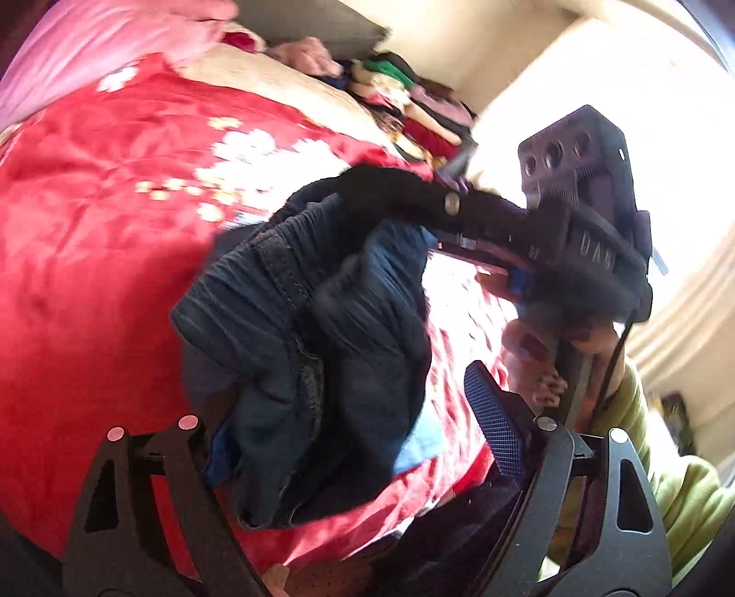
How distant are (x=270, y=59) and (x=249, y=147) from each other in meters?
1.407

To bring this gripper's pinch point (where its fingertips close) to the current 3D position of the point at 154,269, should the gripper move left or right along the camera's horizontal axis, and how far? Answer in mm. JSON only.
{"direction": "left", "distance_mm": 155}

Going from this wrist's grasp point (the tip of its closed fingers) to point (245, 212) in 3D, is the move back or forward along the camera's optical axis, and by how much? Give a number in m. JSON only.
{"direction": "forward", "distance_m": 0.126}

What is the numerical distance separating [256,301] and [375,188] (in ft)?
0.203

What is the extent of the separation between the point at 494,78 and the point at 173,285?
107.11 inches

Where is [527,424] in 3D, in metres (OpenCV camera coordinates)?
(0.051, 0.042, 0.073)

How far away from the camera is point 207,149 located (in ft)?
0.892

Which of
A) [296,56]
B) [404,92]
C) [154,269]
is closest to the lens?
[154,269]

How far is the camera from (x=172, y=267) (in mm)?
175

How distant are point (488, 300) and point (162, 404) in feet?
1.709

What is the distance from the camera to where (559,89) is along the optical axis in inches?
48.98

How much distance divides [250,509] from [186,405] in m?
0.081

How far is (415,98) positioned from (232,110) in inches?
66.37

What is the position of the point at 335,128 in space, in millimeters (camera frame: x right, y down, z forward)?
(-94, -502, 753)

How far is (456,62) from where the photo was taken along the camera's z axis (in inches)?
74.74

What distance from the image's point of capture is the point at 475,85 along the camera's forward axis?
1.887m

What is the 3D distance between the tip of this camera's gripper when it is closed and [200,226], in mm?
192

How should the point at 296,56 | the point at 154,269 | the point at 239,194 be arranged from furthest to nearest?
the point at 296,56
the point at 239,194
the point at 154,269

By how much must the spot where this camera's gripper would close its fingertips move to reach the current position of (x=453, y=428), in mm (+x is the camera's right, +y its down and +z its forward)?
(92, 109, 138)

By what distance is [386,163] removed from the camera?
599 mm

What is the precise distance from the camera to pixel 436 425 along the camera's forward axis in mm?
236

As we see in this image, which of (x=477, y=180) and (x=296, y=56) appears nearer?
(x=296, y=56)

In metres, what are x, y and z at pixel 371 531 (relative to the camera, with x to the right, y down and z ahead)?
(0.004, 0.205, 0.181)

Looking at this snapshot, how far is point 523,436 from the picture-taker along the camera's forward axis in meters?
0.069

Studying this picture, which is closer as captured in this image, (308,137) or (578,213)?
(578,213)

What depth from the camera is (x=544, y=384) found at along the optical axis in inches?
5.00

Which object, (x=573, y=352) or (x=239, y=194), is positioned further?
(x=239, y=194)
